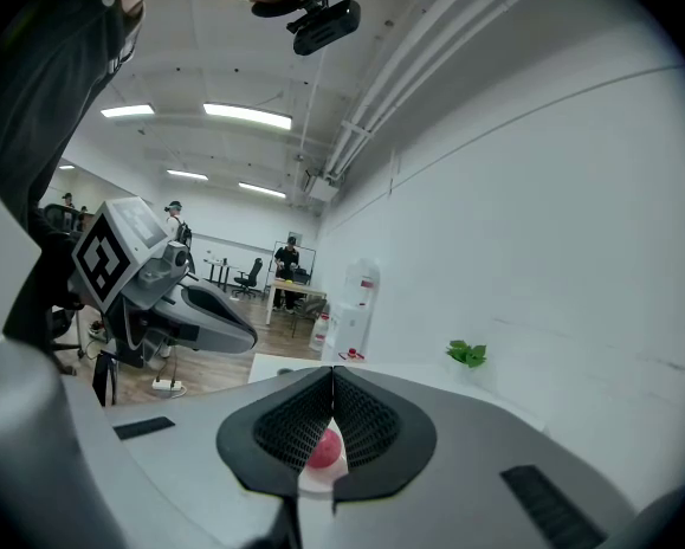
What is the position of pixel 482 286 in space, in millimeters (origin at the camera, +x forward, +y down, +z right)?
(731, 60, 673)

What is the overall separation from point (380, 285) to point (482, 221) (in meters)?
1.006

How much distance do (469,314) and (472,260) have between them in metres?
0.275

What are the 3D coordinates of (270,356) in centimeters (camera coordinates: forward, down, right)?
(57.5, 29.3, -25.6)

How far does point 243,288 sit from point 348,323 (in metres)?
4.166

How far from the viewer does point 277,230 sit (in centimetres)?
510.2

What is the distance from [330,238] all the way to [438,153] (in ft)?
9.527

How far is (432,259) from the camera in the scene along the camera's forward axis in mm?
1088

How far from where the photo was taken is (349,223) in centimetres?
282.9

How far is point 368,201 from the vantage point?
2.281m

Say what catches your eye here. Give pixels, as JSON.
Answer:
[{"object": "plate", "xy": [315, 479]}, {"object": "apple", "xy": [324, 449]}]

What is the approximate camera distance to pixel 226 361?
1496 millimetres

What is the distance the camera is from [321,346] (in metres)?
2.401

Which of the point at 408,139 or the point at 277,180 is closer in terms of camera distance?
the point at 408,139

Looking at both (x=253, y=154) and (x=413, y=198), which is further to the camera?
(x=253, y=154)

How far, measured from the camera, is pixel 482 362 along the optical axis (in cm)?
59.5

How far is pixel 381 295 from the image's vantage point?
5.153 feet

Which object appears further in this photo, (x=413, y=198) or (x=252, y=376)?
(x=413, y=198)
